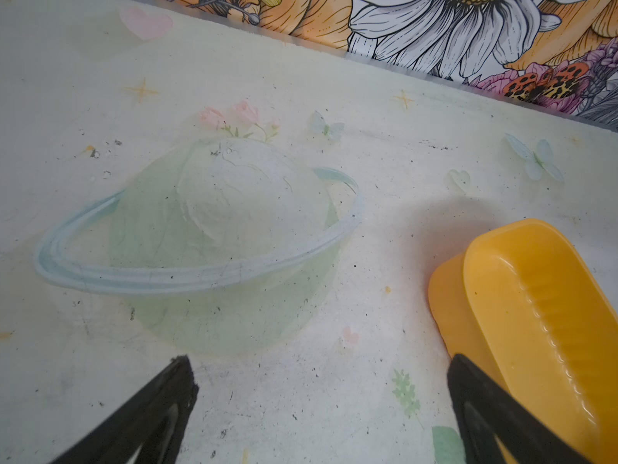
- Depth order question: does pixel [392, 129] come after pixel [308, 341] going away from the camera?
A. Yes
B. No
- A
- Depth of pixel [552, 129] from the viewer?
A. 32.6 cm
B. 46.1 cm
- B
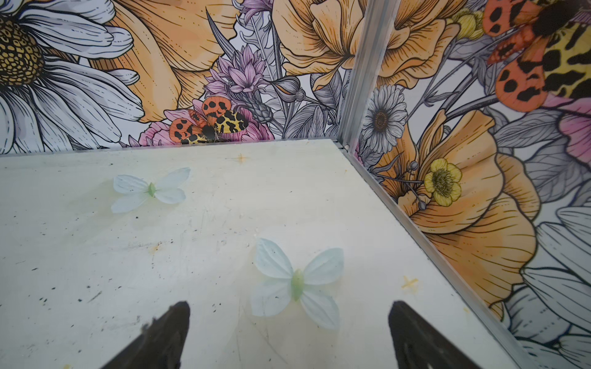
- Depth order question: does pixel [212, 30] come after pixel [276, 104] going away from the camera?
A. No
B. Yes
- A
- Depth of pixel [399, 355] from the viewer?
A. 17.8 cm
B. 8.5 cm
- B
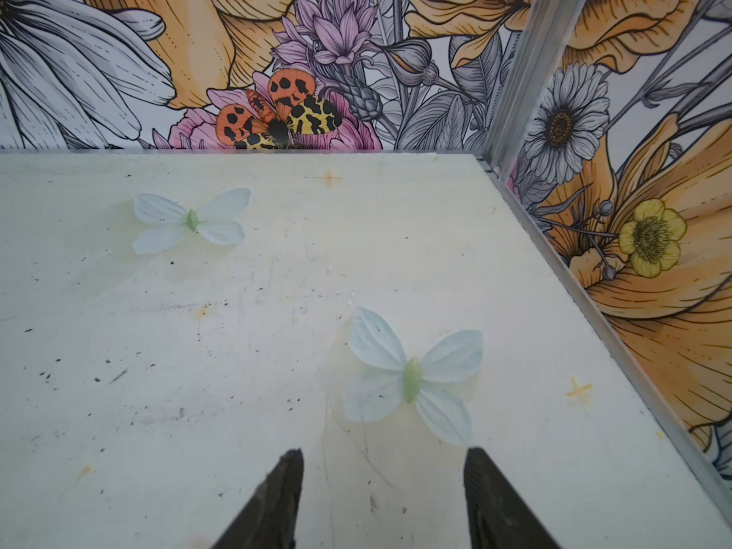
- Depth order question: does pixel [230, 460] come after pixel [670, 275] going away from the camera?
A. Yes
B. No
- B
- Depth of pixel [213, 528] from the viewer?
A. 10.4 cm
B. 15.5 cm
- B
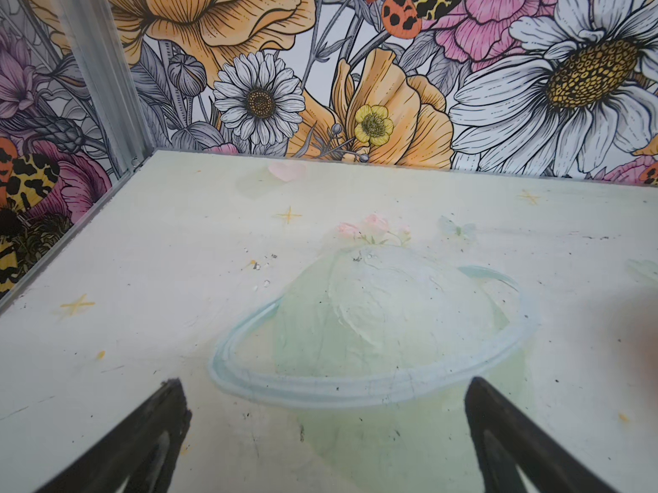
- Depth order question: does pixel [234, 259] come after pixel [367, 371] going away from the camera?
A. Yes
B. No
- A
- Depth of pixel [88, 226] from the viewer?
A. 29.3 cm
B. 6.6 cm
C. 13.9 cm
D. 3.1 cm
- A
